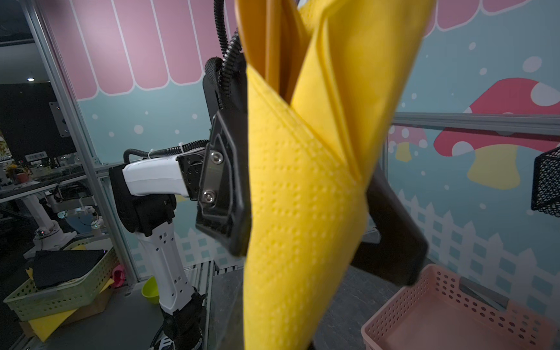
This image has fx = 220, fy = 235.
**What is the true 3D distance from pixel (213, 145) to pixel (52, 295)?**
approx 84.1 centimetres

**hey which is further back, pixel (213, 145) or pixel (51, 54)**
Pixel (51, 54) is farther.

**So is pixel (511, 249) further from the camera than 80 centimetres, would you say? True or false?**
False.

